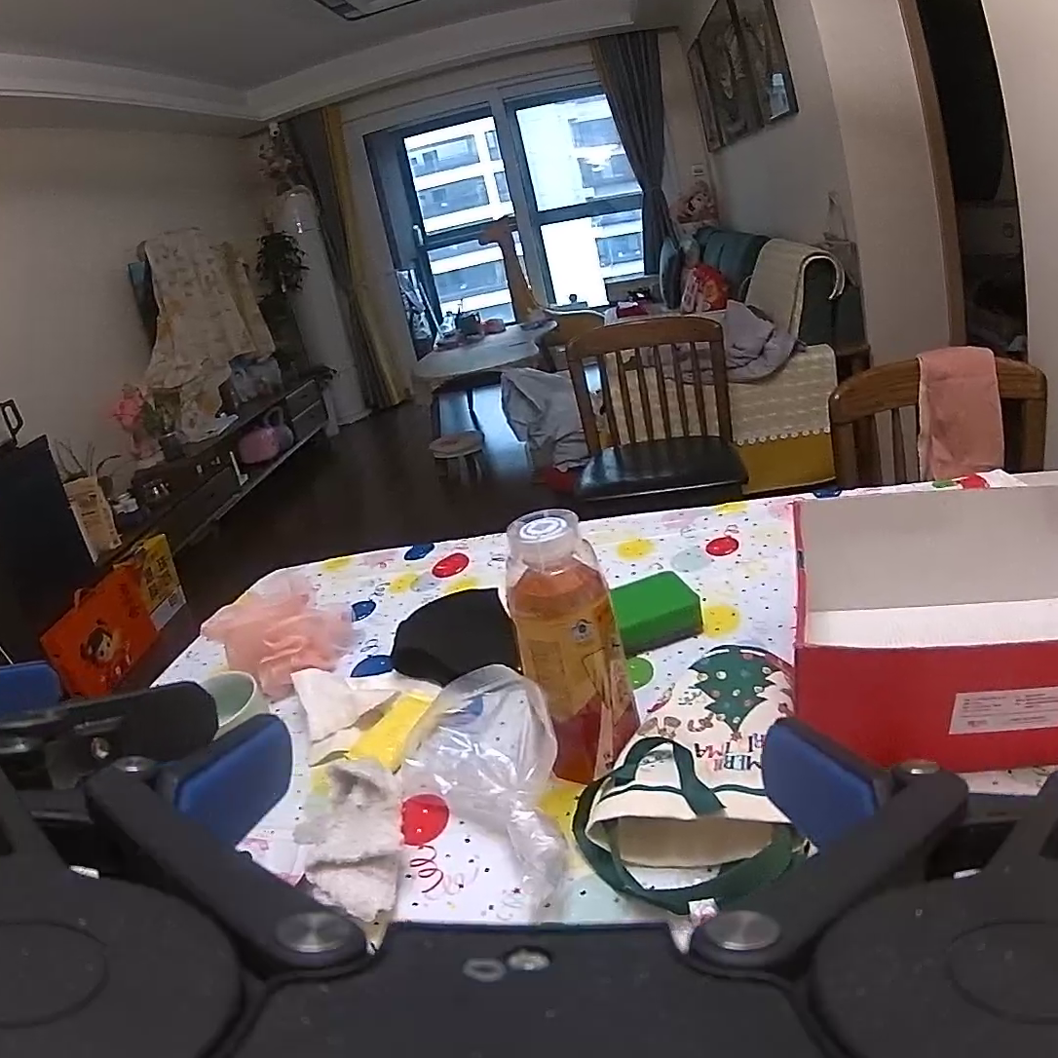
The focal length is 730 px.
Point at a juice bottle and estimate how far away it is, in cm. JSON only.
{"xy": [559, 598], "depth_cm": 42.6}
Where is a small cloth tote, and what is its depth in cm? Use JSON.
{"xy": [684, 801], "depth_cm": 39.8}
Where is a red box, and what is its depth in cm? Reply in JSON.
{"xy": [993, 625], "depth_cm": 51.6}
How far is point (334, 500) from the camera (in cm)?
353.5
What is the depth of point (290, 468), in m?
4.191
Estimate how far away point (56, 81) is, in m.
2.221
